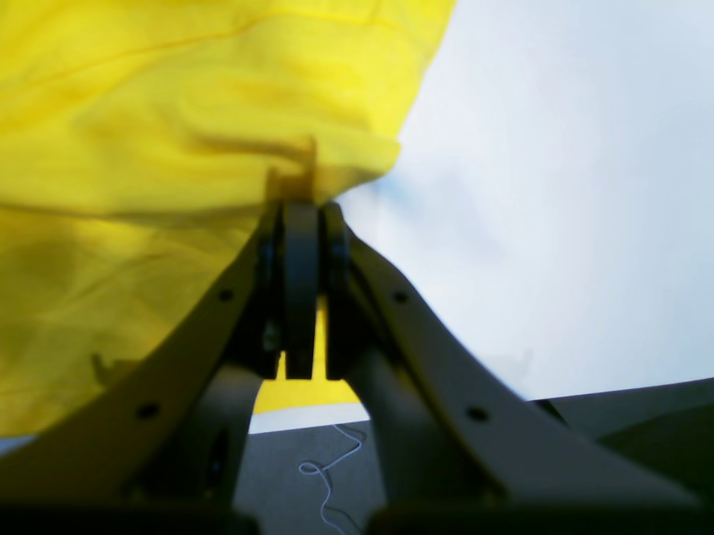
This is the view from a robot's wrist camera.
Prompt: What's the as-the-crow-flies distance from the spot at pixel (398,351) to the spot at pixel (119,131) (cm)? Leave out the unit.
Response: 11.9

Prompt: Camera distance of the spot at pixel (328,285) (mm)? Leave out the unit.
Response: 94

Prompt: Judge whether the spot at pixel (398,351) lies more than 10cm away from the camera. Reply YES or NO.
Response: NO

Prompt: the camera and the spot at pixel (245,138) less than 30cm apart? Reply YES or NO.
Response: YES

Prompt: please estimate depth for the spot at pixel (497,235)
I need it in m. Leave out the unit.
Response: 0.173

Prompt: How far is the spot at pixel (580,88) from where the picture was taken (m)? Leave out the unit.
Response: 0.156

